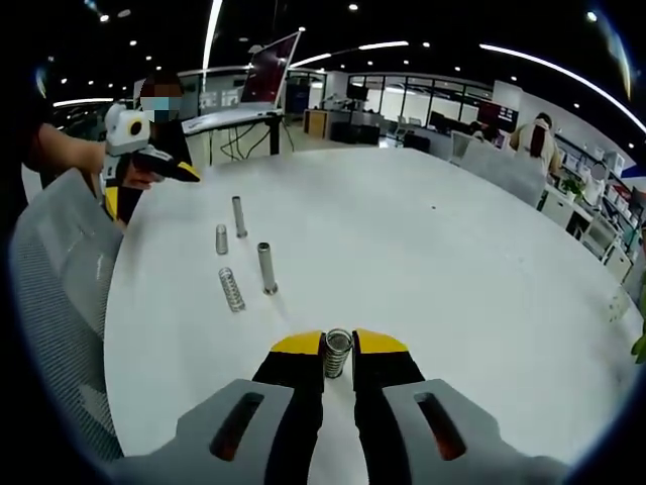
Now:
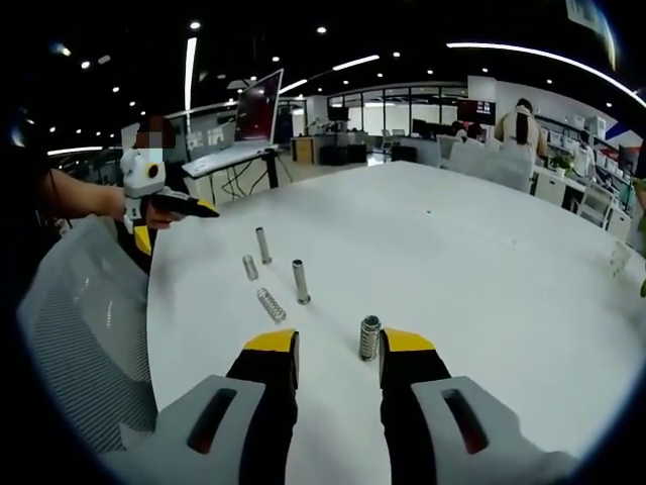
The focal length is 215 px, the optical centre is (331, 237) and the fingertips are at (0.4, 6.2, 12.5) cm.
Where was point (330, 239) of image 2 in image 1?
[318, 220]
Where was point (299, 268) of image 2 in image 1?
[265, 252]
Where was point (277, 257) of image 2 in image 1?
[253, 231]
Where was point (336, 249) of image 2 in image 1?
[322, 232]
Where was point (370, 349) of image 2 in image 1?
[336, 370]
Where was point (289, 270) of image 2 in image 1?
[255, 252]
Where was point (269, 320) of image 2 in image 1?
[226, 308]
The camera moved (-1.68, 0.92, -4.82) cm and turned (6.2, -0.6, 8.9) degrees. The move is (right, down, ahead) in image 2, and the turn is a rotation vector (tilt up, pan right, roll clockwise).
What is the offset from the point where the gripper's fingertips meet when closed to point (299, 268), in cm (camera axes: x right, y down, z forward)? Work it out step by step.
Match in image 1: (265, 252)
Lens distortion: small
Corrected for the turn = (265, 252) rotated by (-6.2, 0.6, -8.9) degrees = (271, 286)
Disparity in x = 271 - 299 = -28 px
Pixels from centre = 271 - 331 = -60 px
Depth = (focal length * move right - pixels from centre * move ahead) / disparity = (215 * (-1.68) - (-60) * (-4.82)) / (-28) = (-361.2 - 289.2) / (-28) = -650.4 / (-28) = 23.2 cm
Right of the camera ≈ -3.6 cm
Down from the camera ≈ 3.3 cm
From the fingertips = (right, down, depth) - fingertips = (-3.6, 3.3, 23.2) - (0.4, 6.2, 12.5) = (-4.0, -2.9, 10.7) cm
Would closing now pinch that exact spot? no
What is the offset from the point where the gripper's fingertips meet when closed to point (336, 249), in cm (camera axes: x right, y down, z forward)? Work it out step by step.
Match in image 1: (322, 232)
Lens distortion: small
Corrected for the turn = (322, 232) rotated by (-6.2, 0.6, -8.9) degrees = (325, 256)
Disparity in x = 325 - 336 = -11 px
Pixels from centre = 325 - 331 = -6 px
Depth = (focal length * move right - pixels from centre * move ahead) / disparity = (215 * (-1.68) - (-6) * (-4.82)) / (-11) = (-361.2 - 28.92) / (-11) = -390.12 / (-11) = 35.5 cm
Right of the camera ≈ 0.8 cm
Down from the camera ≈ 1.8 cm
From the fingertips = (right, down, depth) - fingertips = (0.8, 1.8, 35.5) - (0.4, 6.2, 12.5) = (0.4, -4.4, 23.0) cm
Would closing now pinch that exact spot? no
